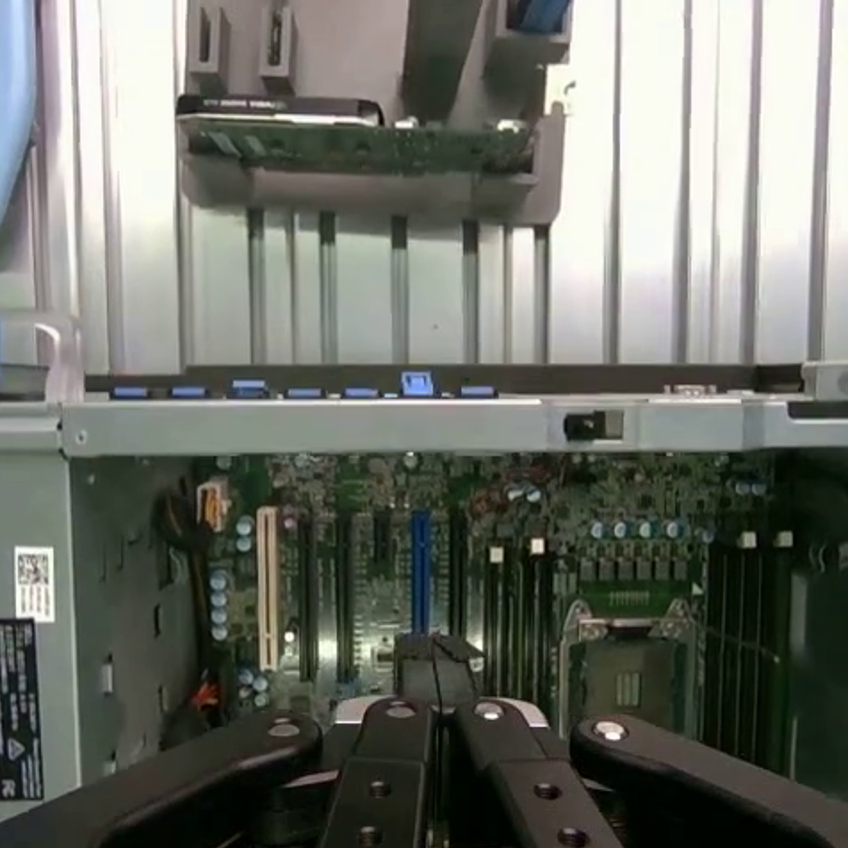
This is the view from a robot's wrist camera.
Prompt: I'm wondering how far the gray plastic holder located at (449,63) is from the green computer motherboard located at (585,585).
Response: My estimate is 0.279 metres.

